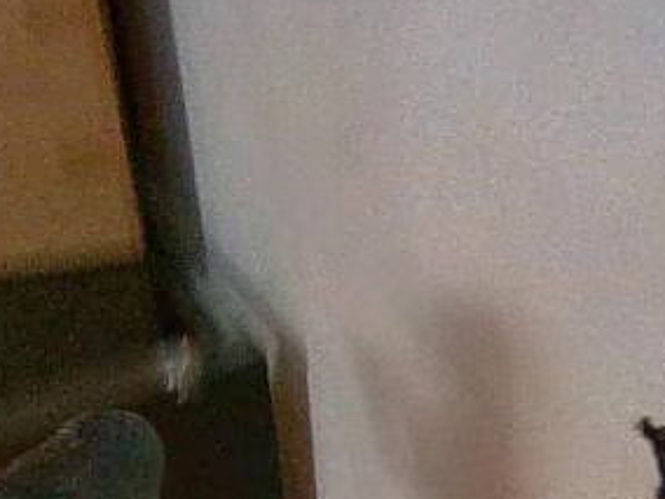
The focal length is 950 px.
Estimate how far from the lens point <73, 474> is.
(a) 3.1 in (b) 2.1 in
(a)
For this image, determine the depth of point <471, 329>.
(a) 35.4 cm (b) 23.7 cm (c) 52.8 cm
(a)
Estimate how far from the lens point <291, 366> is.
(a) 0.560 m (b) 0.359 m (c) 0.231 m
(a)
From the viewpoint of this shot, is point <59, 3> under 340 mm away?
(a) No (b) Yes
(a)
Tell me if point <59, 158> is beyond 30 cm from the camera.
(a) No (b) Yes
(b)
